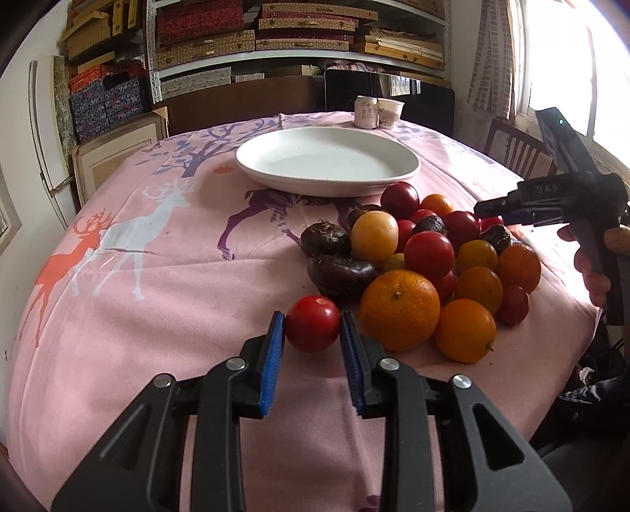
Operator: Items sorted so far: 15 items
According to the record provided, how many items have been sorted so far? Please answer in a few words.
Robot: 15 items
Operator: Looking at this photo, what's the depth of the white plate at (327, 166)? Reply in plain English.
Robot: The white plate at (327, 166) has a depth from the camera of 33.3 cm.
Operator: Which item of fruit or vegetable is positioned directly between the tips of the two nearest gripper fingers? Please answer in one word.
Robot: Tomato
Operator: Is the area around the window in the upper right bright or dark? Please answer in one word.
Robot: Bright
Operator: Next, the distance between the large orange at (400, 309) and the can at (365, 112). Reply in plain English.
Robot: The direct distance between the large orange at (400, 309) and the can at (365, 112) works out to 60.2 cm.
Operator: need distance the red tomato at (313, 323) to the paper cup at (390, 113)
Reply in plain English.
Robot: Taking depth into account, the red tomato at (313, 323) and the paper cup at (390, 113) are 63.5 cm apart.
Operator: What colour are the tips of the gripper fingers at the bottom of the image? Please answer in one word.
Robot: Blue
